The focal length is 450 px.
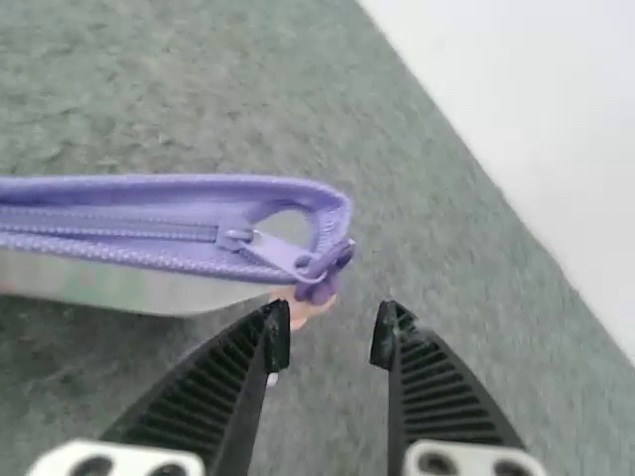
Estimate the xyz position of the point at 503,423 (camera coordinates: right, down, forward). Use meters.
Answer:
(0.033, 0.035, 0.085)

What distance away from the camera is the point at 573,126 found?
1.376 feet

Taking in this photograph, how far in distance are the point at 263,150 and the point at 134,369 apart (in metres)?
0.195

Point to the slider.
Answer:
[236, 237]

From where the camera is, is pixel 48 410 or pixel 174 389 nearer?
pixel 174 389

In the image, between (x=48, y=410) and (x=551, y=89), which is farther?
(x=551, y=89)

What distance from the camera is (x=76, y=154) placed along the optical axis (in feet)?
1.006

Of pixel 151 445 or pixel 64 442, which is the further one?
pixel 64 442

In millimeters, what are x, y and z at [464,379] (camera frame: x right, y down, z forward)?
(29, 30, 97)

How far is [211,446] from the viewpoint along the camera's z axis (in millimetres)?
77

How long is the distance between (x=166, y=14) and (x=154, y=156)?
0.136 metres

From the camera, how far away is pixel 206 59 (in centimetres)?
38.1

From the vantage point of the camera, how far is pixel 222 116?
1.212ft

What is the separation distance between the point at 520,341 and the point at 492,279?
6.5 centimetres

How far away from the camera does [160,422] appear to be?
7.8 cm

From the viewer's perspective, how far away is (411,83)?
49.4 cm

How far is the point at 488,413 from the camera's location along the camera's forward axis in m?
0.087

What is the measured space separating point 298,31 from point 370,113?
4.20 inches
